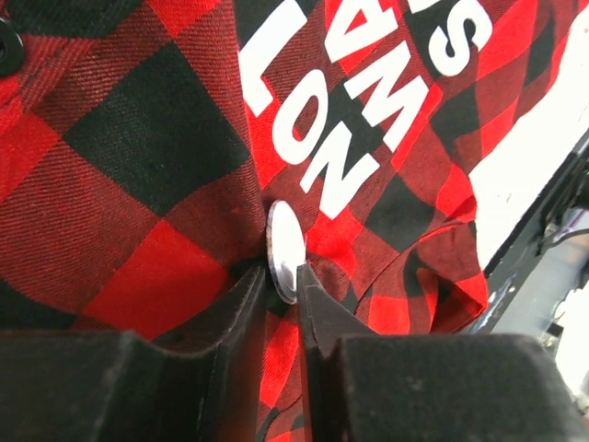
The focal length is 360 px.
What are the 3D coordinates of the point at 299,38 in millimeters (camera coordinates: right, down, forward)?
(1, -66, 127)

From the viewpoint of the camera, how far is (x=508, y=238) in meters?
0.427

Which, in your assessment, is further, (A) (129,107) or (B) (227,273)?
(B) (227,273)

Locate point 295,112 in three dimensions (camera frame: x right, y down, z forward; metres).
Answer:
(0.000, -0.043, 0.136)

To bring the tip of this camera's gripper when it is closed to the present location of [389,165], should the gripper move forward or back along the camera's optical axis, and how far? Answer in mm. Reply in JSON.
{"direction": "forward", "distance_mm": 42}

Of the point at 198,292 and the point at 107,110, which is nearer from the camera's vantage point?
the point at 107,110

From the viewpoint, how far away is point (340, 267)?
0.176m

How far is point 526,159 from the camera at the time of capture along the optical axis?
354mm

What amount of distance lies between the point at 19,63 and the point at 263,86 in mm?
68

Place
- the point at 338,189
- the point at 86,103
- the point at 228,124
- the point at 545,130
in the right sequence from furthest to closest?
the point at 545,130 > the point at 338,189 > the point at 228,124 > the point at 86,103

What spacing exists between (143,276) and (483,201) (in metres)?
0.297

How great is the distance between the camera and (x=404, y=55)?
16.9 cm

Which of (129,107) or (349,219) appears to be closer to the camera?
(129,107)

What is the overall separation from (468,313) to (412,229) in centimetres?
8.5

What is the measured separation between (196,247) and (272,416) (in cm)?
11.0

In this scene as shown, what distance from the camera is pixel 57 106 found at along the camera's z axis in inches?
3.38

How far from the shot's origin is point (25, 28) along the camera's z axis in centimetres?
7.4

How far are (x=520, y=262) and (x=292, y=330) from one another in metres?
0.426

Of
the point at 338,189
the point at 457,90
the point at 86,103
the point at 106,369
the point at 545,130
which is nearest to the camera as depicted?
the point at 106,369

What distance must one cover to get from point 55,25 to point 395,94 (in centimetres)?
14.1

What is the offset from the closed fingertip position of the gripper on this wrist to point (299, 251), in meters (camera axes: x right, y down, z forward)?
(0.008, -0.007, 0.008)

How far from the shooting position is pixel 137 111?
0.318ft

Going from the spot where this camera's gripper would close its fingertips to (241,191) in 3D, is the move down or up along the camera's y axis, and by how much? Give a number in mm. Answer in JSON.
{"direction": "up", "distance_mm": 30}

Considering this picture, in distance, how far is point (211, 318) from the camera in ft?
0.288

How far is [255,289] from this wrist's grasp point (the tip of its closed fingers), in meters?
0.038

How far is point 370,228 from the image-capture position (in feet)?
0.651

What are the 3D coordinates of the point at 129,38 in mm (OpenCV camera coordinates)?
(-41, -46, 88)
